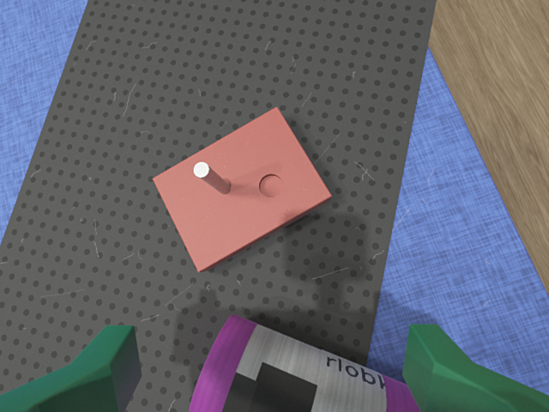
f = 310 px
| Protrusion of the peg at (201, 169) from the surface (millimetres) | 43 |
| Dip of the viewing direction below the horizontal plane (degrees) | 79 |
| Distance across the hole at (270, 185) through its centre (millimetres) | 15 |
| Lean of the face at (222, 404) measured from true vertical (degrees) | 79 |
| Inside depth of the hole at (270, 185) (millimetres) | 4 |
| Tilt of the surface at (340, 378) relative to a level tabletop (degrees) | 56 |
